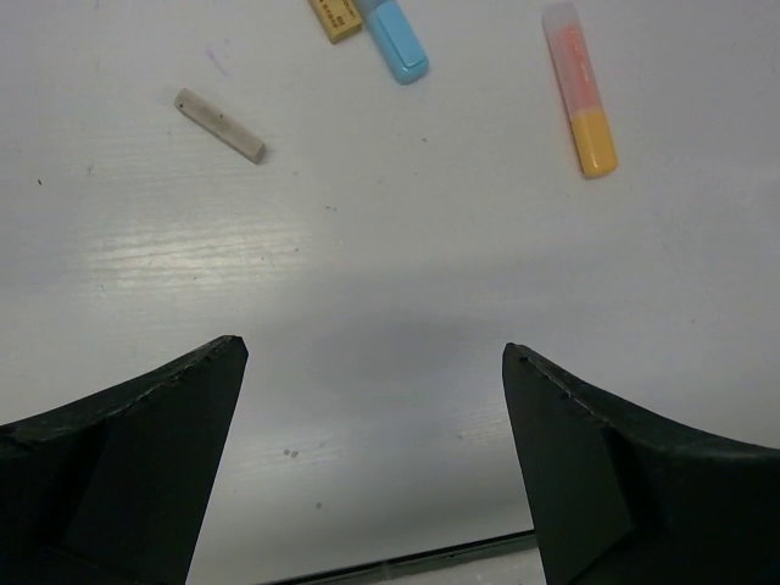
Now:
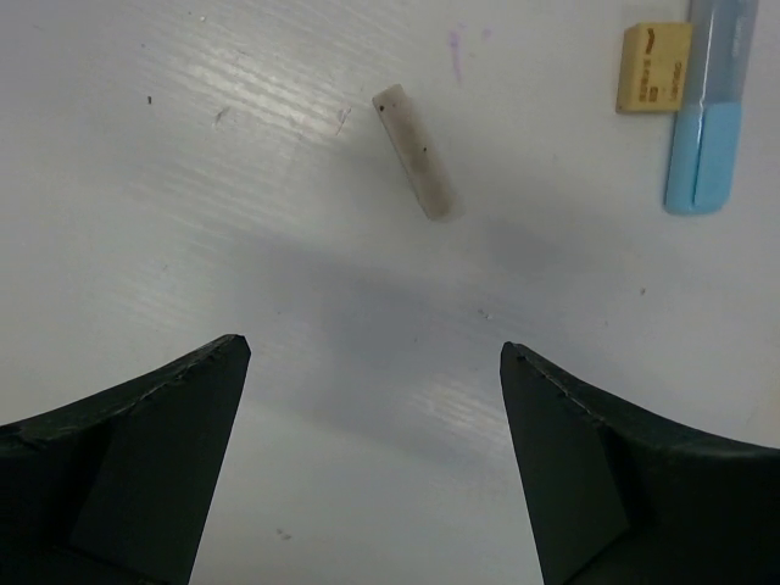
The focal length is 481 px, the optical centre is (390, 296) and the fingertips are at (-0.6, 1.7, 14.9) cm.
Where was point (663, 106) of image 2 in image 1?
[351, 24]
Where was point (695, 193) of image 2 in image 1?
[402, 59]
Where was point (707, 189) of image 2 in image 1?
[408, 54]
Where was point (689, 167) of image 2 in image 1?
[389, 47]
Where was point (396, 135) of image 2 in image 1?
[199, 116]
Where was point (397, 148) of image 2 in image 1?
[204, 124]
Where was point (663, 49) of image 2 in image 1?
out of view
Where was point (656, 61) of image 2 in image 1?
[329, 3]
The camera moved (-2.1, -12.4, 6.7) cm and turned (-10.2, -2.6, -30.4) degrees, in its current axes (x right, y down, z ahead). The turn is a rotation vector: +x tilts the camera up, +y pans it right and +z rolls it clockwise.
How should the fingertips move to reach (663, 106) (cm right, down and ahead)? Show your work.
Same point in image 1: (351, 24)
Lens distortion: small
With the camera's turn undone = (351, 24) rotated by (10.2, 2.6, 30.4) degrees = (555, -74)
Shift in y = -74 - 106 = -180 px
Pixels from centre = -74 - 296 = -370 px
Depth = (focal length * move down - pixels from centre * move ahead) / shift = (481 * (-12.4) - (-370) * 6.7) / (-180) = (-5964.4 - (-2479)) / (-180) = -3485.4 / (-180) = 19.4 cm
Right of the camera: about 11.2 cm
Down from the camera: about -7.7 cm
From the fingertips = (right, down, depth) - fingertips = (11.2, -7.7, 19.4) - (-0.6, 1.7, 14.9) = (11.8, -9.4, 4.5) cm
Would the fingertips close on that exact spot? no
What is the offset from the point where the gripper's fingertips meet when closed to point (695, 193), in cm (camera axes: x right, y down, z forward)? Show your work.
Same point in image 1: (402, 59)
Lens distortion: small
With the camera's turn undone = (402, 59) rotated by (10.2, 2.6, 30.4) degrees = (582, -6)
Shift in y = -6 - 193 = -199 px
Pixels from centre = -6 - 296 = -302 px
Depth = (focal length * move down - pixels from centre * move ahead) / shift = (481 * (-12.4) - (-302) * 6.7) / (-199) = (-5964.4 - (-2023.4)) / (-199) = -3941 / (-199) = 19.8 cm
Right of the camera: about 12.7 cm
Down from the camera: about -4.3 cm
From the fingertips = (right, down, depth) - fingertips = (12.7, -4.3, 19.8) - (-0.6, 1.7, 14.9) = (13.3, -6.0, 4.9) cm
Would the fingertips close on that exact spot? no
